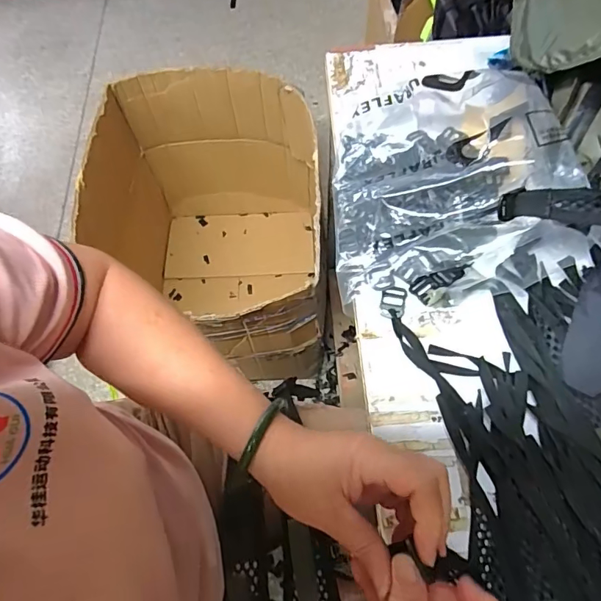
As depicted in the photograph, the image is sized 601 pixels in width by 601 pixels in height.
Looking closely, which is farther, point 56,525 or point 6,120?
point 6,120

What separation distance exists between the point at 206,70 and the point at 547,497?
978 mm

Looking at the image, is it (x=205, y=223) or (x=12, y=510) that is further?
(x=205, y=223)

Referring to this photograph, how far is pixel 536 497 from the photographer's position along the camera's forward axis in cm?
39.2

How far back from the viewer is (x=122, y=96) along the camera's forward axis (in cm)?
100.8

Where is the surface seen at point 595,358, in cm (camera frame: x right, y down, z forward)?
(25.5, 5.0, 40.0)

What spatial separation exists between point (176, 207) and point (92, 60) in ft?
2.489

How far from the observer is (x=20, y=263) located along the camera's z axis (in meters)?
0.275

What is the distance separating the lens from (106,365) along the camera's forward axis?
34.7cm

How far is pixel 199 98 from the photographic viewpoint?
3.459 ft

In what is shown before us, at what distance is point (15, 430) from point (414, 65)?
66.8 centimetres

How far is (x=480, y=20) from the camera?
0.857m

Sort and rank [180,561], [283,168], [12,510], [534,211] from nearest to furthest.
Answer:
[12,510], [180,561], [534,211], [283,168]

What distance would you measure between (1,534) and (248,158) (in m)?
1.149

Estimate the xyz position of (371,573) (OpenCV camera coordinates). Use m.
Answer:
(0.043, 0.164, 0.277)

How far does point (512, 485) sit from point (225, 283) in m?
1.042

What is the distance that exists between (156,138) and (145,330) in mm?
964

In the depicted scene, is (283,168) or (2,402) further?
(283,168)

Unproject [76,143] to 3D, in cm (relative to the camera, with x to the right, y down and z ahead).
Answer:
(-76.4, -53.6, 157.9)

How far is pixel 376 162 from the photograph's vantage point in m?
0.550

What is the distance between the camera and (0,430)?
212 millimetres

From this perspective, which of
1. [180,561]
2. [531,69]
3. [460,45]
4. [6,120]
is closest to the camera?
[180,561]

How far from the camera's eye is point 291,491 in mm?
296
